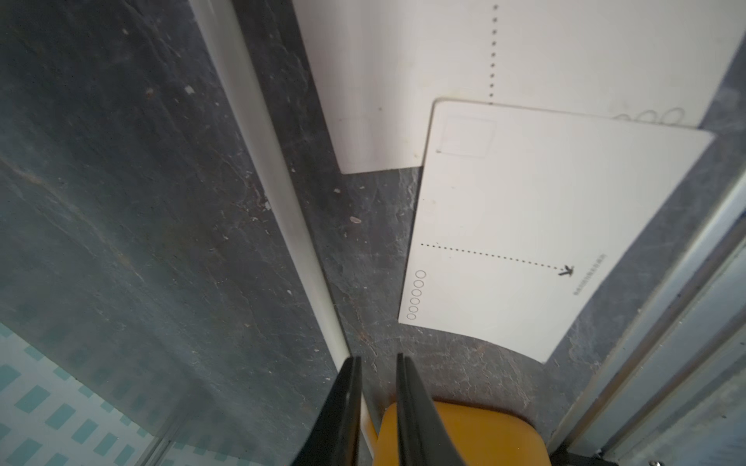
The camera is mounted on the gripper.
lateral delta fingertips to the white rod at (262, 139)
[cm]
5.7cm left
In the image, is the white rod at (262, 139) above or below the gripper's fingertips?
above
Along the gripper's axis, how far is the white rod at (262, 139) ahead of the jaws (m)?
0.073m
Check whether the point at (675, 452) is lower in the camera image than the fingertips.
yes
